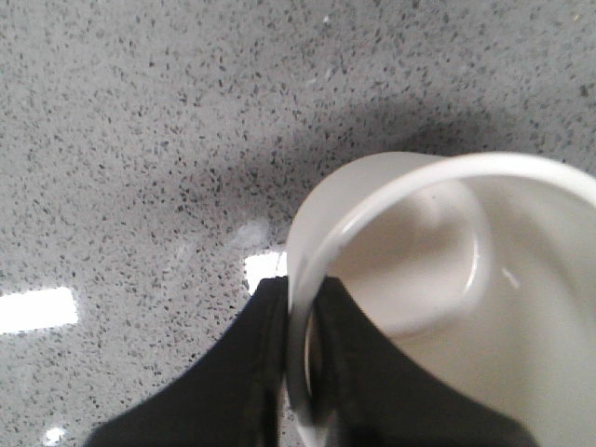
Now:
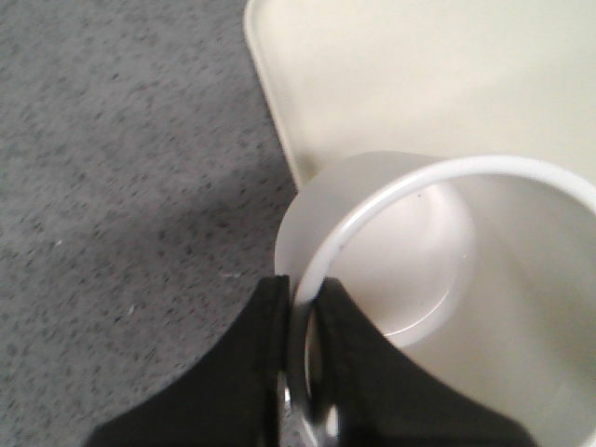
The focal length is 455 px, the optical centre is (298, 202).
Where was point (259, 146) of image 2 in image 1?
out of view
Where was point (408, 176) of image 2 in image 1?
moved
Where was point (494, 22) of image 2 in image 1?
out of view
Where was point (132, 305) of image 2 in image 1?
[325, 73]
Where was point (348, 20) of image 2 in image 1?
out of view
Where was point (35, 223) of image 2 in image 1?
out of view
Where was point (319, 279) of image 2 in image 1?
moved
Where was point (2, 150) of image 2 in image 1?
out of view
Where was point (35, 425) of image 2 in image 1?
[198, 195]
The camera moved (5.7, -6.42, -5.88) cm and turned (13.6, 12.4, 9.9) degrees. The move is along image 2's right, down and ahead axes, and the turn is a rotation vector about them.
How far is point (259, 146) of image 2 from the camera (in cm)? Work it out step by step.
In image 1: out of view, so can't triangulate
Estimated depth ~ 27.9 cm
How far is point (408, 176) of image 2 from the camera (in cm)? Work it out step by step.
In image 1: it moved, so can't triangulate
Estimated depth ~ 9.9 cm
